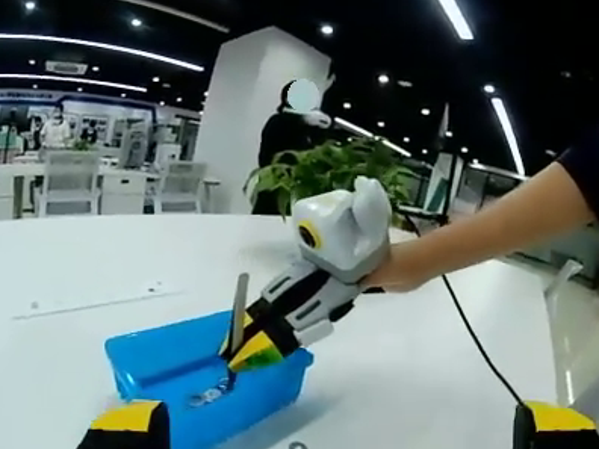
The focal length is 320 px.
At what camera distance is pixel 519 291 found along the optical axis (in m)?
0.933

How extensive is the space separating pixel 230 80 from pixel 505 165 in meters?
4.771

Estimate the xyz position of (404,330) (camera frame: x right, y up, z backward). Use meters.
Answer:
(0.174, -0.175, -0.491)

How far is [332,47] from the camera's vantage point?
146.66 inches

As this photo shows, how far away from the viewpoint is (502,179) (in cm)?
471.3

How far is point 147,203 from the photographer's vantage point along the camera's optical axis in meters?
2.706

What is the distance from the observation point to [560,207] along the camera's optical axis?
0.228 metres

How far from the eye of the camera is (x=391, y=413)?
27.8 centimetres

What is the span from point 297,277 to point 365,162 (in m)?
0.533

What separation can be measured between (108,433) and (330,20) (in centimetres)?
392.6

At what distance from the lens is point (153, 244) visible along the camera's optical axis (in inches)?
27.67

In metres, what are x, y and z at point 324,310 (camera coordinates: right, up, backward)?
(0.020, -0.072, -0.262)

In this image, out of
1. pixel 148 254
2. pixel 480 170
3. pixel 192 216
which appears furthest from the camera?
pixel 480 170

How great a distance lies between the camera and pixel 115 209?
7.556 ft

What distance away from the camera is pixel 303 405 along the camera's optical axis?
0.914 ft

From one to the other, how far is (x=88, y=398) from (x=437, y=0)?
9.167ft

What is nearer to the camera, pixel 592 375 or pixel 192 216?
pixel 192 216

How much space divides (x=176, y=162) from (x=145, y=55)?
9.722 ft

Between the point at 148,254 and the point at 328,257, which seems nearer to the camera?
the point at 328,257

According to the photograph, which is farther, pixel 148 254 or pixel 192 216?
pixel 192 216

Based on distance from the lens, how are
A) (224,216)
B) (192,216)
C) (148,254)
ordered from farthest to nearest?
1. (224,216)
2. (192,216)
3. (148,254)

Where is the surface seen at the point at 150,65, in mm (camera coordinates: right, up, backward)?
(-2643, 2807, -4652)

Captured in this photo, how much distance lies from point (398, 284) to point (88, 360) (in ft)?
1.105
